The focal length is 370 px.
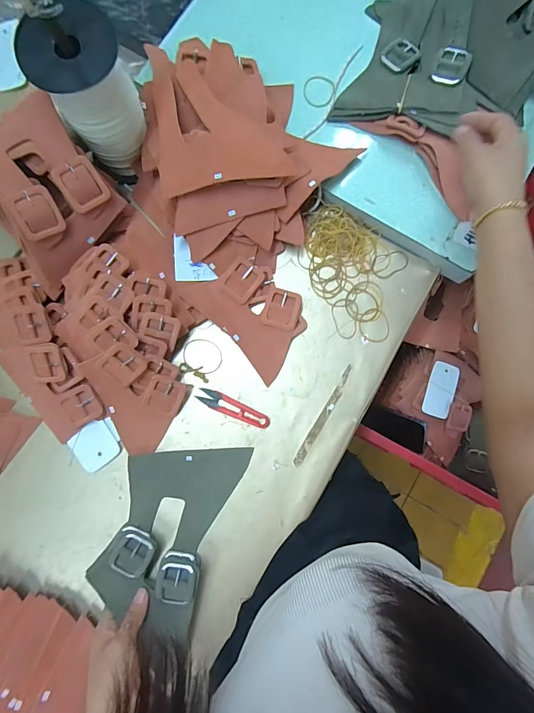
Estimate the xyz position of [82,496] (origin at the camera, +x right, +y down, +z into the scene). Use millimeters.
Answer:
(-240, 182, 478)

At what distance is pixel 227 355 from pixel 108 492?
23.4 centimetres

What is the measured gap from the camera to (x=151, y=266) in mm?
493

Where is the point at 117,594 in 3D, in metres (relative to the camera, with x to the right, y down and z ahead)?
(-0.179, 0.286, 0.440)

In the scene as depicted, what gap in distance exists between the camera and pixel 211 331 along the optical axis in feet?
1.639

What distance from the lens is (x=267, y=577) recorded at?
0.447 m

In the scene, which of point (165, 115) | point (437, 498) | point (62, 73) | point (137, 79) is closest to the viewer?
point (62, 73)

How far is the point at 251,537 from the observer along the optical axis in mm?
464

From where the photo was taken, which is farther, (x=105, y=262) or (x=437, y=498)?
(x=437, y=498)

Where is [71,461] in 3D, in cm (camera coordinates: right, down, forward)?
(-25.6, 13.8, 48.3)

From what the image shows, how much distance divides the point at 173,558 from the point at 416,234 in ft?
1.703

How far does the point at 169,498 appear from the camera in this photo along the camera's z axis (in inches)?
18.66

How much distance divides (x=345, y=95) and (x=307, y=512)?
559 millimetres

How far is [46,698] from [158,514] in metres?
0.214

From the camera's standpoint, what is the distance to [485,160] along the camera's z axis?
36.3 centimetres

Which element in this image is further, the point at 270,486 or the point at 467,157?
the point at 270,486

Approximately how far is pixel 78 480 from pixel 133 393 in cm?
13.7

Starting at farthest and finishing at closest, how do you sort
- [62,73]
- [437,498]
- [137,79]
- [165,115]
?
[437,498] > [137,79] > [165,115] > [62,73]

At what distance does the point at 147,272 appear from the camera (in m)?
0.488

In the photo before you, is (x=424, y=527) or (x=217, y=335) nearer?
(x=217, y=335)

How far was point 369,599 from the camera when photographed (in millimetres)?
231

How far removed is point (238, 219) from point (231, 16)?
0.324 meters

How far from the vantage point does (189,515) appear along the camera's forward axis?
470mm
